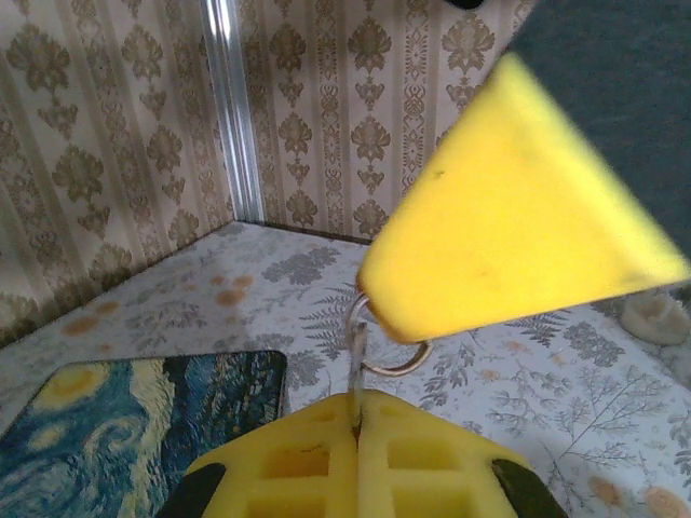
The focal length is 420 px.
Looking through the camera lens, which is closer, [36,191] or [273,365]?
[273,365]

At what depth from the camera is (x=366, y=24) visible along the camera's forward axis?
0.60m

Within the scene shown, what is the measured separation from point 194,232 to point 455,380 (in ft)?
1.73

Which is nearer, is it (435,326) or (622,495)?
(435,326)

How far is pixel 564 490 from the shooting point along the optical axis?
0.31 metres

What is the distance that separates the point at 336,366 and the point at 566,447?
0.716ft

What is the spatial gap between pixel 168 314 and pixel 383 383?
292 mm

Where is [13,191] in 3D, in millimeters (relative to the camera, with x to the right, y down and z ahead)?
(-386, -78, 478)

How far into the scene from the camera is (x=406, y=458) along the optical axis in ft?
0.24

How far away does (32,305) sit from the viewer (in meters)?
0.52

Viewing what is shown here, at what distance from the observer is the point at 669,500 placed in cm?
30.0

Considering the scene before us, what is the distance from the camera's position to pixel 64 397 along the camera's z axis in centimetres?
29.2

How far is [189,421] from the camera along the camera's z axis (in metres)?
0.27

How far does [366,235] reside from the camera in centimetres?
75.5

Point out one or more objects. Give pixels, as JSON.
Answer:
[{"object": "metal ring", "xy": [391, 357]}, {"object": "key", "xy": [356, 362]}]

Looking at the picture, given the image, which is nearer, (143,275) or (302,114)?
(143,275)

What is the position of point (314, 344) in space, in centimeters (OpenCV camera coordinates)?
(-3.8, 9.5, 46.9)

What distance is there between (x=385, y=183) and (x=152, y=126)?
36.9cm
